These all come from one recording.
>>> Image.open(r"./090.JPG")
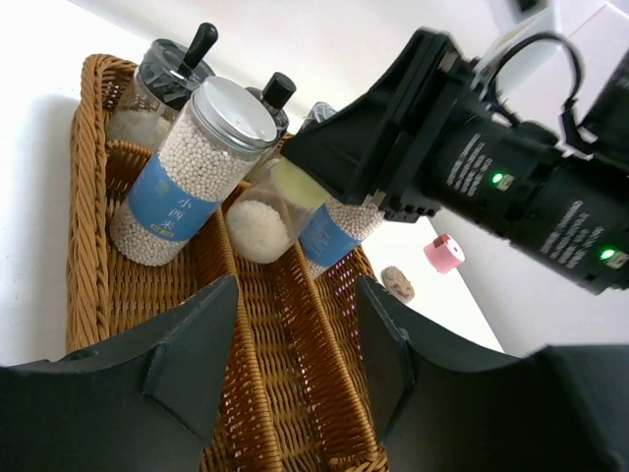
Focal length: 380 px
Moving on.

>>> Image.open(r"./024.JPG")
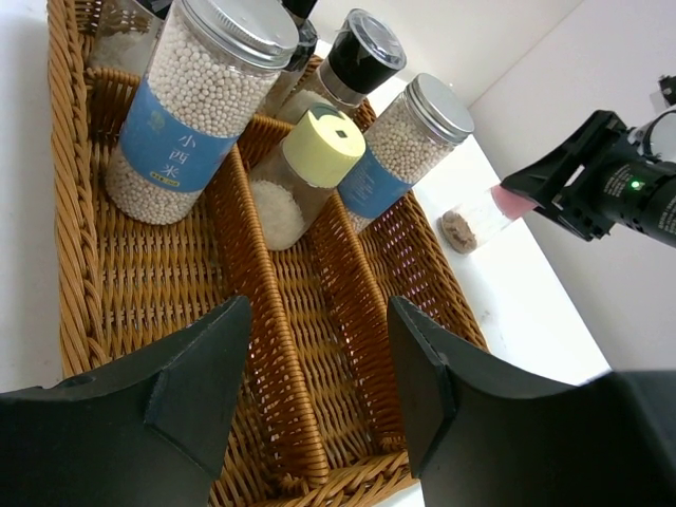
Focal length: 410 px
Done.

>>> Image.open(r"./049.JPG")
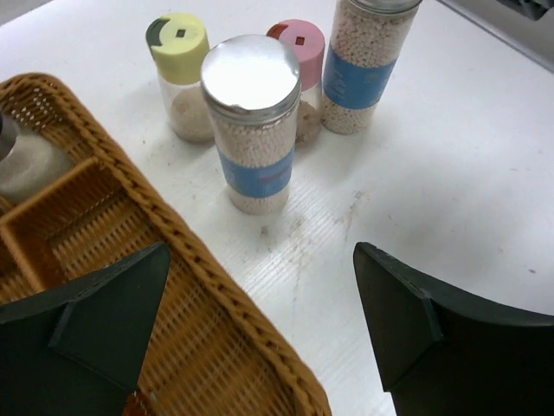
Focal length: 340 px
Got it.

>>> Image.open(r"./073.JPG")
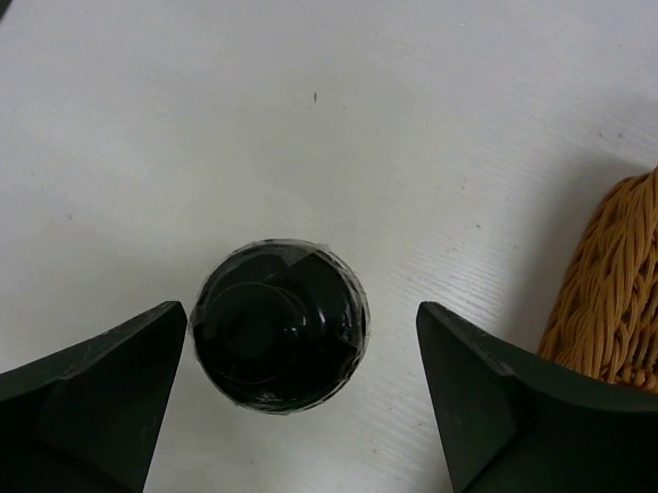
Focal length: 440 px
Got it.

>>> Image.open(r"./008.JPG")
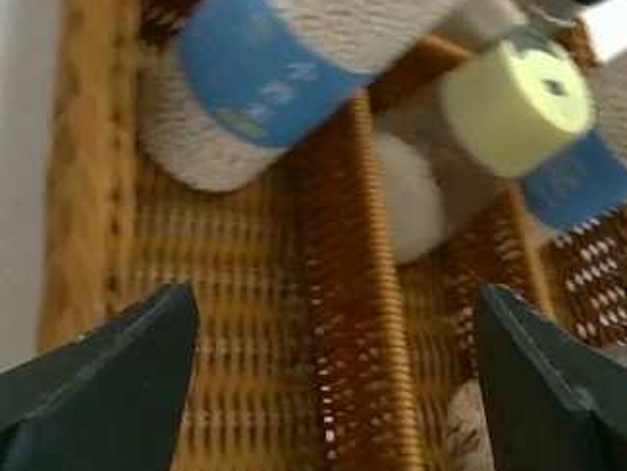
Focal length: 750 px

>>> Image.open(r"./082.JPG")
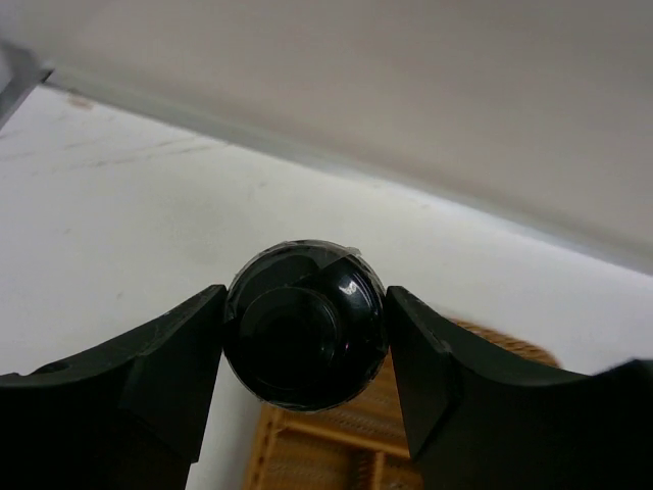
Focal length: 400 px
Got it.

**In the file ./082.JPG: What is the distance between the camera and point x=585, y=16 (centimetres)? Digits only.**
32.0

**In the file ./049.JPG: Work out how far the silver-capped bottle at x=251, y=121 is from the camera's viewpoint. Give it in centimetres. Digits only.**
19.1

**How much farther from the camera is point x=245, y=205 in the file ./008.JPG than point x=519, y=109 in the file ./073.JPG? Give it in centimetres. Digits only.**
4.3

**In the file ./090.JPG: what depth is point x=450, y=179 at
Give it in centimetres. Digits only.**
20.8

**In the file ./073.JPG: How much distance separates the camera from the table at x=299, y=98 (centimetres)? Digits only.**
26.5

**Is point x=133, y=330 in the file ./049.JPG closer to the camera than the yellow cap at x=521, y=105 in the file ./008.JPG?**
Yep.

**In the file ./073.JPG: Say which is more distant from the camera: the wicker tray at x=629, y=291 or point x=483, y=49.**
point x=483, y=49

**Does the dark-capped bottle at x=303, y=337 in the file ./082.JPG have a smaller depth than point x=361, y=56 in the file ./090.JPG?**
Yep.

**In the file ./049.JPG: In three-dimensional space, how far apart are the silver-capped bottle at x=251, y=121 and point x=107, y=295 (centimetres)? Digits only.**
12.6

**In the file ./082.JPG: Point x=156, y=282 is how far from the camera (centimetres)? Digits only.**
41.3

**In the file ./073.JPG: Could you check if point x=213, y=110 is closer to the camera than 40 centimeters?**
Yep.

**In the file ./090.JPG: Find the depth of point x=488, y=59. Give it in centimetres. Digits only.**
20.1

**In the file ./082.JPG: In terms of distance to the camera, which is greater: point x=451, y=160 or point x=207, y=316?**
point x=451, y=160

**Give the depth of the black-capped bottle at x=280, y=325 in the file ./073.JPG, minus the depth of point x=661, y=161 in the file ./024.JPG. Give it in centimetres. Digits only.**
-26.5

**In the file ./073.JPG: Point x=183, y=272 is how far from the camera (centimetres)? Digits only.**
25.1

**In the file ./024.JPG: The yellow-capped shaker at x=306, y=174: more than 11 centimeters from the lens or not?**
Yep.

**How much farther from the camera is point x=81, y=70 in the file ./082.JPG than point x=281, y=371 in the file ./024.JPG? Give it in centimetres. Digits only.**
28.3

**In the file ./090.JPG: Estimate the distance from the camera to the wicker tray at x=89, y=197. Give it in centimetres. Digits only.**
24.7

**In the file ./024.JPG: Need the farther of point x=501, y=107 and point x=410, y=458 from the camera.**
point x=501, y=107

